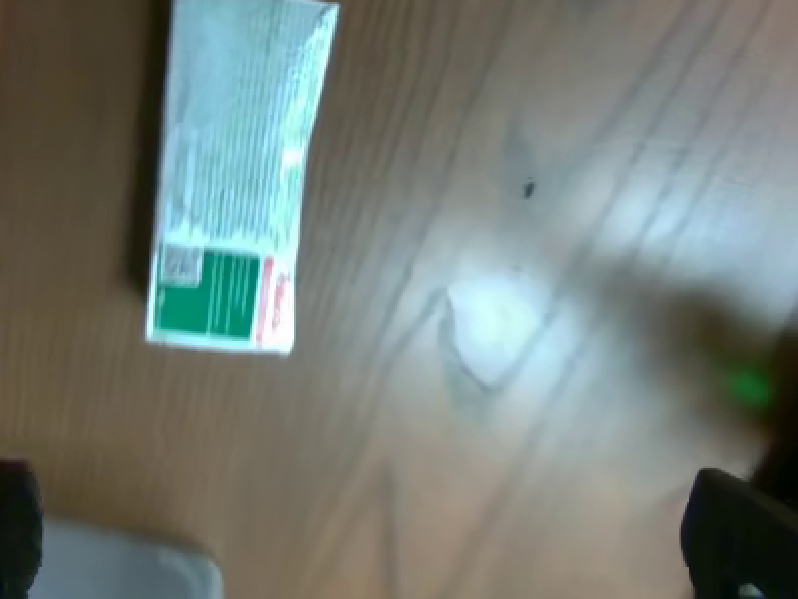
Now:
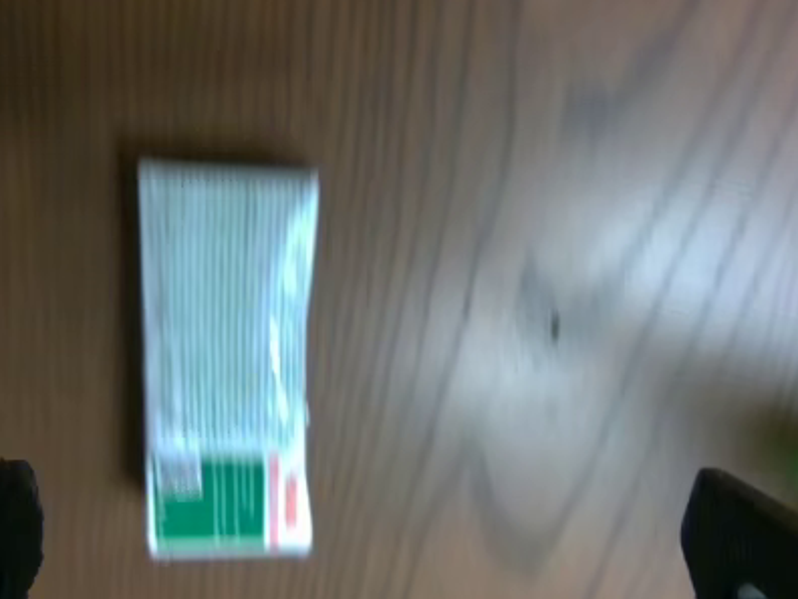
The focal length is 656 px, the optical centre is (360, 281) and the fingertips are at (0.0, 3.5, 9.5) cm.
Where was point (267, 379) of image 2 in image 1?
[272, 186]
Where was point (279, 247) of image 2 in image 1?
[296, 64]
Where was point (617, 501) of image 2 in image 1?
[563, 363]
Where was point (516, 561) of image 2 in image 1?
[469, 405]
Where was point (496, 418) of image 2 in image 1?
[466, 268]
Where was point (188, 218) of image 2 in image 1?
[218, 24]
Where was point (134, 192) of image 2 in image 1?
[166, 8]
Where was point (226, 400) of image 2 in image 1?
[233, 201]
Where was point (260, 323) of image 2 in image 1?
[272, 132]
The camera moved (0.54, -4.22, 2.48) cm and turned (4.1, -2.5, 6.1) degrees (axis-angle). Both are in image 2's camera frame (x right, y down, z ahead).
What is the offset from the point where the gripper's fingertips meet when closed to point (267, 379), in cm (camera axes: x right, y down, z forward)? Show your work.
Same point in image 1: (272, 186)
Lens distortion: small
Without the rotation = (272, 186) rotated by (-4.1, 2.5, -6.1) degrees = (294, 242)
Parallax in y = 242 - 379 = -137 px
Pixels from centre = 242 - 281 = -39 px
Depth = (focal length * move down - pixels from centre * move ahead) / parallax = (656 * (-4.22) - (-39) * 2.48) / (-137) = (-2768.32 - (-96.72)) / (-137) = -2671.6 / (-137) = 19.5 cm
Right of the camera = (x - centre x) * depth / focal length = (267 - 360) * 19.5 / 656 = -2.8 cm
Down from the camera = (y - centre y) * depth / focal length = (379 - 281) * 19.5 / 656 = 2.9 cm
From the fingertips = (right, down, depth) - fingertips = (-2.8, 2.9, 19.5) - (0.0, 3.5, 9.5) = (-2.8, -0.6, 10.0) cm
If I closed now, would that point be between the fingertips? no
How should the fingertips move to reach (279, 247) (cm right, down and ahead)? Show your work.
Same point in image 1: (296, 64)
Lens distortion: small
Without the rotation = (296, 64) rotated by (-4.1, 2.5, -6.1) degrees = (306, 122)
Parallax in y = 122 - 247 = -125 px
Pixels from centre = 122 - 281 = -159 px
Depth = (focal length * move down - pixels from centre * move ahead) / parallax = (656 * (-4.22) - (-159) * 2.48) / (-125) = (-2768.32 - (-394.32)) / (-125) = -2374 / (-125) = 19.0 cm
Right of the camera = (x - centre x) * depth / focal length = (279 - 360) * 19.0 / 656 = -2.3 cm
Down from the camera = (y - centre y) * depth / focal length = (247 - 281) * 19.0 / 656 = -1.0 cm
From the fingertips = (right, down, depth) - fingertips = (-2.3, -1.0, 19.0) - (0.0, 3.5, 9.5) = (-2.3, -4.5, 9.5) cm
If I closed now, would that point be between the fingertips? no
